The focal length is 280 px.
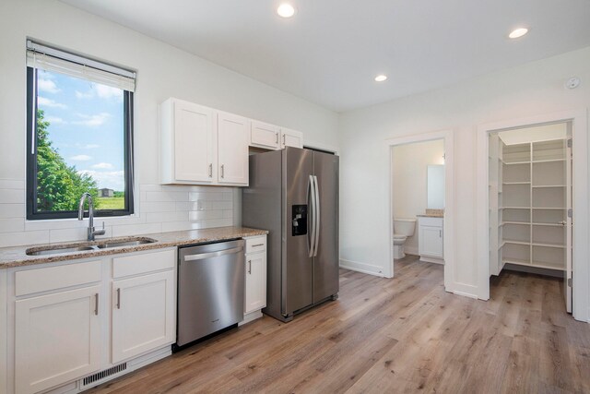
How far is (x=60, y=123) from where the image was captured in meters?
2.27

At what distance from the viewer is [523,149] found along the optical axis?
474 centimetres

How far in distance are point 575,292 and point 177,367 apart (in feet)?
12.6

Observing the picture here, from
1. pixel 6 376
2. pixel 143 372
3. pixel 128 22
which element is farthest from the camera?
pixel 128 22

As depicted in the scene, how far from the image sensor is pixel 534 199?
15.2 feet

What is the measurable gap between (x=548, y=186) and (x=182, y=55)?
5.50 metres

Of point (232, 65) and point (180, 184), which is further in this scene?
point (232, 65)

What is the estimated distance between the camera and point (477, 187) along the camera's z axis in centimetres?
346

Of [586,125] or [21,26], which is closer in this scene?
[21,26]

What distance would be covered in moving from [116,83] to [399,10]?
2527 mm

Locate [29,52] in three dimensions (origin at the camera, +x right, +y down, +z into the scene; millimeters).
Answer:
(-2001, -1093, 2080)

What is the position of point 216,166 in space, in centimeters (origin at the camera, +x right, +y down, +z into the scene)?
(-80, -31, 279)

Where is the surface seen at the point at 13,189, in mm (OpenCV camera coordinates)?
(-2012, -53, 1968)

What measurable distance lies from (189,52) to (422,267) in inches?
192

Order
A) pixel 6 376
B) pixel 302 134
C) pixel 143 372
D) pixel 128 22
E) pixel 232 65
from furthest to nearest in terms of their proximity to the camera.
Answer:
pixel 302 134
pixel 232 65
pixel 128 22
pixel 143 372
pixel 6 376

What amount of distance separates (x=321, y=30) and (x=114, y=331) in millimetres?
2925

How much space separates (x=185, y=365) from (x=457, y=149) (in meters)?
3.87

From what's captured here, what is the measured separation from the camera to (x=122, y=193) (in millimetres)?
2578

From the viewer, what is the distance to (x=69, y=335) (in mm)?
1713

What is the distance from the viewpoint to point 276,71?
337cm

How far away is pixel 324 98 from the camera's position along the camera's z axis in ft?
14.1

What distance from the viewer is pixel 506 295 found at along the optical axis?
3.55 m

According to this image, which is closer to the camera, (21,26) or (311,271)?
(21,26)
